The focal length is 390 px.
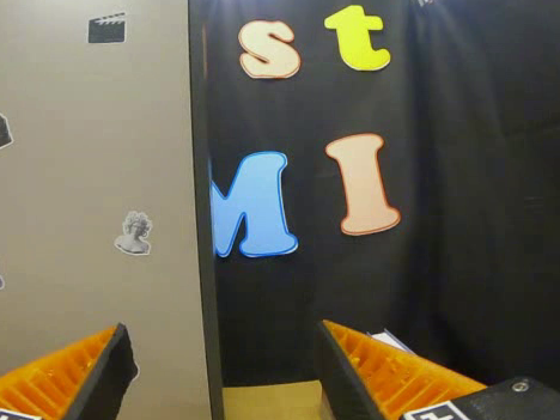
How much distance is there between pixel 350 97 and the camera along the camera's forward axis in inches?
40.09

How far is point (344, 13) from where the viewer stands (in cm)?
106.8

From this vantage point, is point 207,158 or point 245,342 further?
point 245,342

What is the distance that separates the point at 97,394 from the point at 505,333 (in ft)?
3.08

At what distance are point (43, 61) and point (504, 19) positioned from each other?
1041mm

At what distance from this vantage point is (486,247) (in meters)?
0.85

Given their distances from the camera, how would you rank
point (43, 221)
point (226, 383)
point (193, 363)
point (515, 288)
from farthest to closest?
1. point (226, 383)
2. point (515, 288)
3. point (193, 363)
4. point (43, 221)

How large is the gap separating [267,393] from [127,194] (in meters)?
0.73

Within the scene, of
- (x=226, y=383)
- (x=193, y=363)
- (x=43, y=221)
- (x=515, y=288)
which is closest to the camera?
(x=43, y=221)

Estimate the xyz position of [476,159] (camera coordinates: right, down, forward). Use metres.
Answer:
(0.520, -0.127, 0.898)

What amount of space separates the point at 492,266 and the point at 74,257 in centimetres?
88.2

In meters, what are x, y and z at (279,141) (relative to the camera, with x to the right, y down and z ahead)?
(0.000, -0.199, 0.973)

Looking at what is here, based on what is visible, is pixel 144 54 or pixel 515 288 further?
pixel 515 288

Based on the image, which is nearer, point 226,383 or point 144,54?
point 144,54

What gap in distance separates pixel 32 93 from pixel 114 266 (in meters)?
0.23

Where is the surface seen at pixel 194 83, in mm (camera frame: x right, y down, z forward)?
(-91, -155, 382)

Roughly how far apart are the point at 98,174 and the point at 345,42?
0.96m

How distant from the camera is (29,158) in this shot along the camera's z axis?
324 millimetres

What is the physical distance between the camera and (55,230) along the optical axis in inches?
13.37

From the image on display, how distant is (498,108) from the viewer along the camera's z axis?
32.74 inches

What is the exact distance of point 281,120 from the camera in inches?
38.68

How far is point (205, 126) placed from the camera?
1.282 ft

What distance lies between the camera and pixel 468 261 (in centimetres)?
89.0
